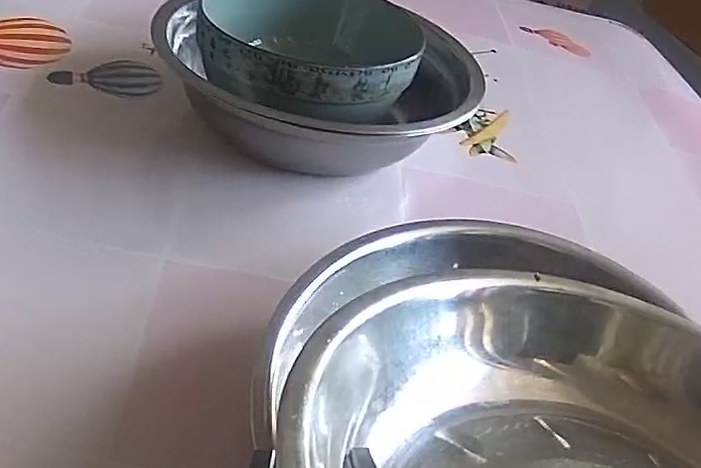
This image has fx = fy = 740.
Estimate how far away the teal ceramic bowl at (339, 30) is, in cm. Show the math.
Actual size ≈ 10.7 cm
Edges: (196, 21), (418, 69)
Apparent size = √((418 - 196)² + (69 - 21)²) = 227 px
Distance from the camera = focal length · actual size / apparent size = 740 · 10.7 / 227 = 34.9 cm
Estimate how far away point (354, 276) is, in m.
0.244
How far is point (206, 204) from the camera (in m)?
0.324
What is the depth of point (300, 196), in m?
0.340
